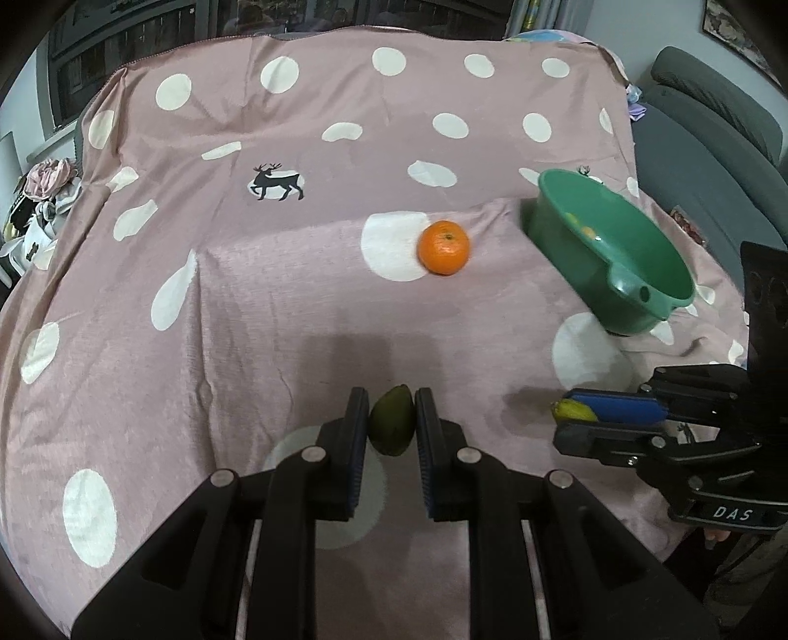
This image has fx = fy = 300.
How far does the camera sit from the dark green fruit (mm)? Somewhere near 111 mm.
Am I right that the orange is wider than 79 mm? no
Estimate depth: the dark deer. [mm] 313 mm, roughly.
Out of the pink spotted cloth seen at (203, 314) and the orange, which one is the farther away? I'd go with the orange.
